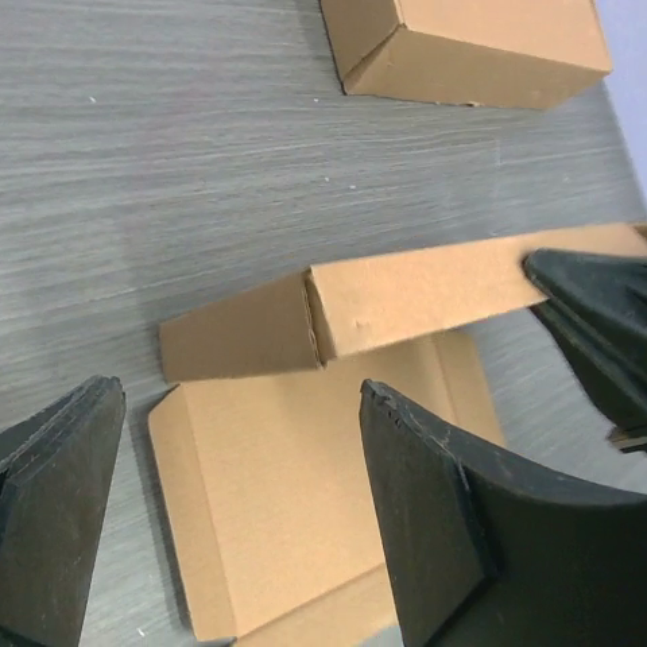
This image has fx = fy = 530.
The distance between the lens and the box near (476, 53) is 14.5 in.
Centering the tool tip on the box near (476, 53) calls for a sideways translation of 6.4 in right.
